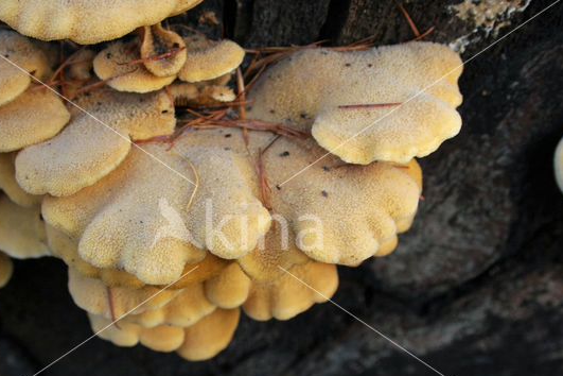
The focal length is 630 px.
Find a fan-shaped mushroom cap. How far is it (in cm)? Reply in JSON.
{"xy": [161, 211], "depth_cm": 20.2}
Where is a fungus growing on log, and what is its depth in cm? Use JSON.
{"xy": [364, 104], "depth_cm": 20.9}
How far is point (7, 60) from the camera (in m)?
0.21
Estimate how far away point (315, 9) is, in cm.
22.6
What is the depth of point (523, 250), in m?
0.29
